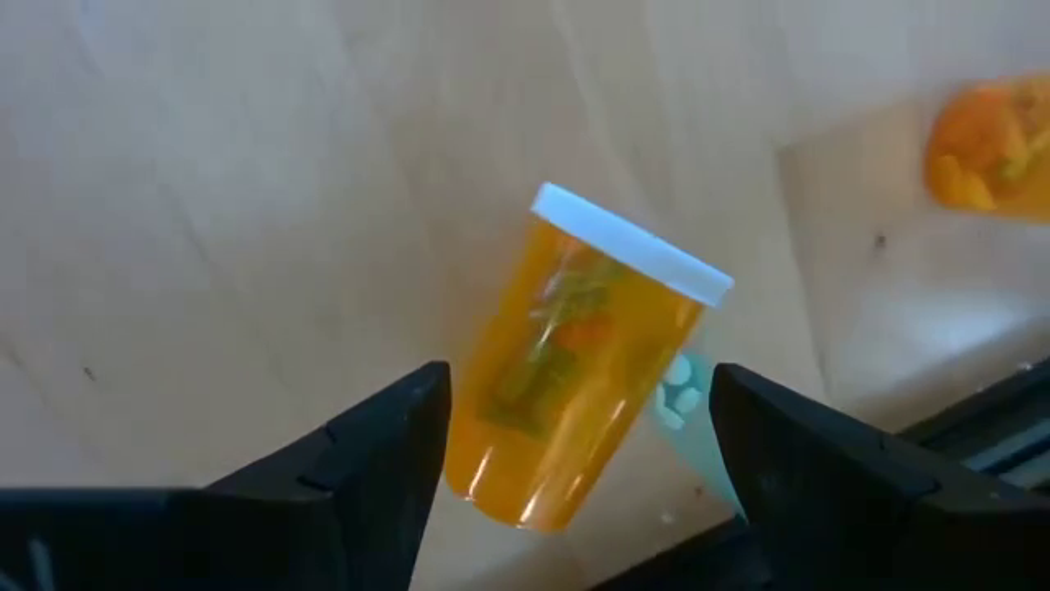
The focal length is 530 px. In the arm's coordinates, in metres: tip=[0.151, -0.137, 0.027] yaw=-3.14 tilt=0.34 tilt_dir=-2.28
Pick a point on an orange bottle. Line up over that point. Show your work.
Orange bottle: pixel (611, 294)
Spot straight below the gripper: (569, 386)
Offset right in the image ≈ 0.009 m
Offset up in the image ≈ 0.020 m
Image right, in the arm's axes = (cos(yaw), sin(yaw)) = (cos(-3.14), sin(-3.14)) = (-1.000, -0.002)
Image up, in the arm's axes = (-sin(yaw), cos(yaw)) = (0.002, -1.000)
Move = offset right * image right + offset up * image up = 0.009 * (-1.000, -0.002) + 0.020 * (0.002, -1.000) = (-0.009, -0.020) m
Goal = tip + move = (0.151, -0.137) + (-0.009, -0.020) = (0.142, -0.157) m
Length of the move = sqrt((-0.009)^2 + (-0.020)^2) = 0.022 m
Lined up before the move (within 0.02 m)? 0.022 >= 0.02, so no
